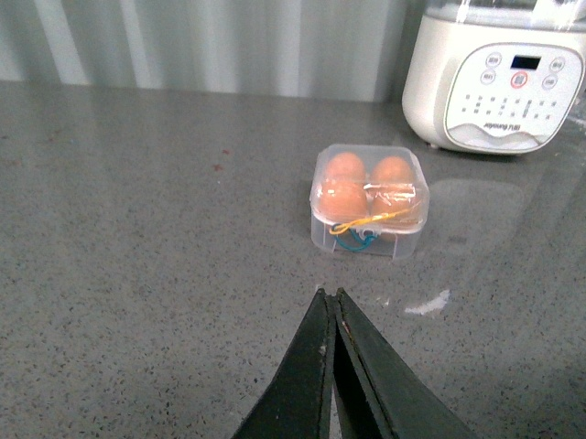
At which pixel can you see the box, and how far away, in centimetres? 368,201, 30.5 cm
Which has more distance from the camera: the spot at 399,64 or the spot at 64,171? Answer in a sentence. It would be the spot at 399,64.
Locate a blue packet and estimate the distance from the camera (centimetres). I don't see any blue packet in this image.
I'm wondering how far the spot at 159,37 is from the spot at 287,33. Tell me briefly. Around 24.2 cm.
